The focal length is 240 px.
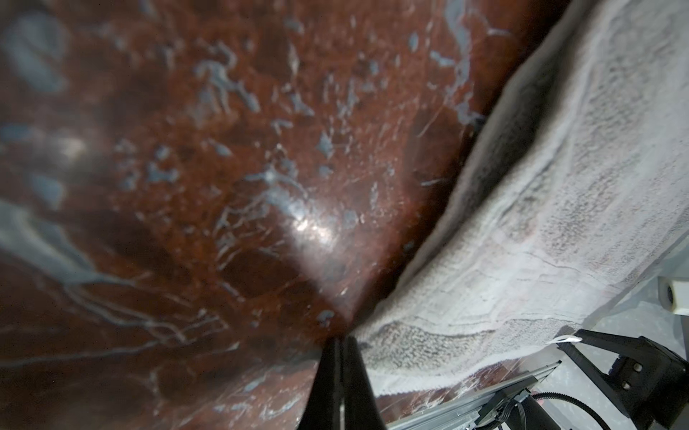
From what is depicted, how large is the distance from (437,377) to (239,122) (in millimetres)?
155

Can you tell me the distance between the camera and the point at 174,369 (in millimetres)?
67

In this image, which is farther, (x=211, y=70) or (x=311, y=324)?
(x=311, y=324)

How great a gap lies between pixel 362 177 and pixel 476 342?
12.5 centimetres

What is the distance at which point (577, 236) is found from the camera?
118 mm

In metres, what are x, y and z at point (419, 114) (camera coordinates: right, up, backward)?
(0.019, 0.024, -0.062)

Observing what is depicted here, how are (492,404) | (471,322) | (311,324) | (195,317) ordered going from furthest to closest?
(492,404) > (471,322) > (311,324) > (195,317)

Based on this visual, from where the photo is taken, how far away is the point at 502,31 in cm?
6.0

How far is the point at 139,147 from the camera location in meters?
0.040

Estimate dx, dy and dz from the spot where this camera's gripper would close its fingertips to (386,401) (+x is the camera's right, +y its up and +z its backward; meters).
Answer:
(0.030, -0.066, -0.067)

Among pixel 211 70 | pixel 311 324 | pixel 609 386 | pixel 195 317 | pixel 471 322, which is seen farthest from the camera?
pixel 609 386

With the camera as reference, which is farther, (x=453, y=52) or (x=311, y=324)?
(x=311, y=324)

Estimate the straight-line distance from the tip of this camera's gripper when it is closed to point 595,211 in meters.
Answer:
0.129

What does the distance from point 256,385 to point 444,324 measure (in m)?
0.081

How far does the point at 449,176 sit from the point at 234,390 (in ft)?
0.327

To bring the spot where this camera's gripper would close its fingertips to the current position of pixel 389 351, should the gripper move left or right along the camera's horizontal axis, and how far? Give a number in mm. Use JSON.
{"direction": "right", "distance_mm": 21}

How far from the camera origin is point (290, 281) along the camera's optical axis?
7.0 cm

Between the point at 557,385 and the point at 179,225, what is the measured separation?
90.7cm

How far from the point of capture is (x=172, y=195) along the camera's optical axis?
1.82 inches

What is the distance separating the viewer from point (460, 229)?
0.083 metres

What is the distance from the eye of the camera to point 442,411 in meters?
0.252

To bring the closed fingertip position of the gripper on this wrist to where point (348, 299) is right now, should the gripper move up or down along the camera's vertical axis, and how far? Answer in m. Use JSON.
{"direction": "up", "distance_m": 0.022}

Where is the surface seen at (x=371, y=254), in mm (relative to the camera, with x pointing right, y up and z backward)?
(9, -13, -80)

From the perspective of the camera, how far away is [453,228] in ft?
0.275

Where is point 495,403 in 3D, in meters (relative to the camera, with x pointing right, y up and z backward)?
(0.234, -0.272, -0.370)

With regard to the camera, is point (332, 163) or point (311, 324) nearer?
point (332, 163)

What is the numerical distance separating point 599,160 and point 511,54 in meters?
0.056
